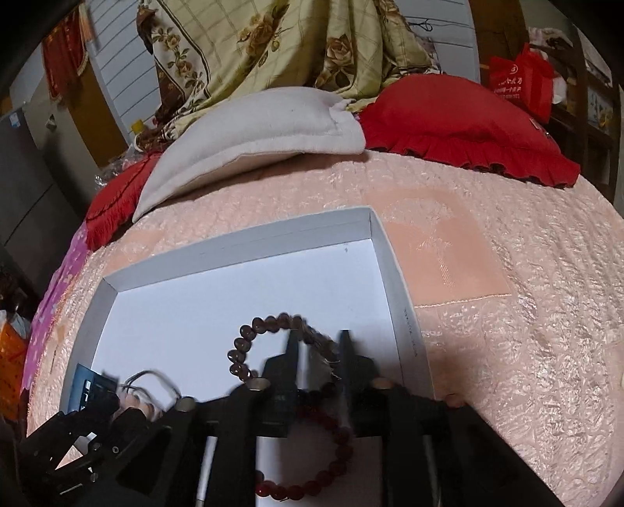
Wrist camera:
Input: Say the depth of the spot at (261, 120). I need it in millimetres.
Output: 266 millimetres
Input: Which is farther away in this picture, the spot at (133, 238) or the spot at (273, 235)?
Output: The spot at (133, 238)
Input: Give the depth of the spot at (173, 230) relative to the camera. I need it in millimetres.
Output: 296 millimetres
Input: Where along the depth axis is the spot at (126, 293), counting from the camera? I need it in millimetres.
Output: 238 millimetres
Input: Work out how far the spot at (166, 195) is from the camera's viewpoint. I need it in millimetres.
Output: 328 millimetres
